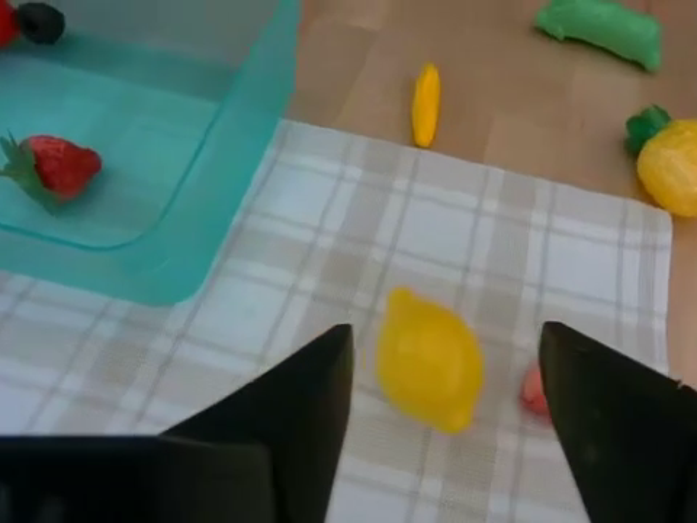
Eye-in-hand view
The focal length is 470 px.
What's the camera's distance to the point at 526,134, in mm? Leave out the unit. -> 289
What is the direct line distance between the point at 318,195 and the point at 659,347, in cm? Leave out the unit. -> 18.9
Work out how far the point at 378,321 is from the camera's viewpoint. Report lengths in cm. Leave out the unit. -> 22.1
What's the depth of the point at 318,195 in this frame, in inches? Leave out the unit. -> 10.1
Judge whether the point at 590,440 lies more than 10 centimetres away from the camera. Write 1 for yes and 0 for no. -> 0
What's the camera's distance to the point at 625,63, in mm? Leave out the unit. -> 326
